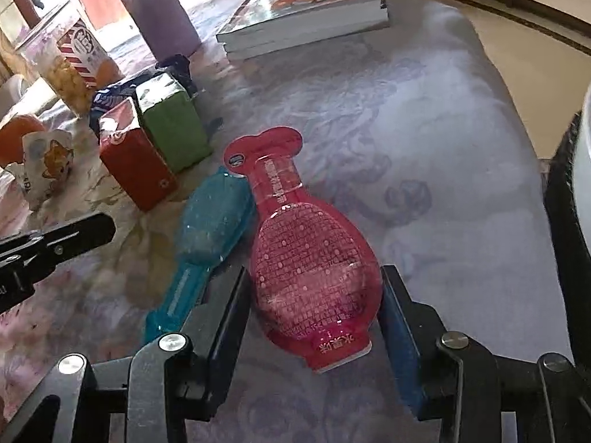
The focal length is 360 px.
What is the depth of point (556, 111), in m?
0.748
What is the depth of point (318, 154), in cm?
18.1
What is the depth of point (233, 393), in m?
0.113
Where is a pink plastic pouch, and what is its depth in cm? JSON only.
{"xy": [316, 277], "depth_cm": 10.2}
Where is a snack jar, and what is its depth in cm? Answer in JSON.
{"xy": [64, 49], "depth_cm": 33.0}
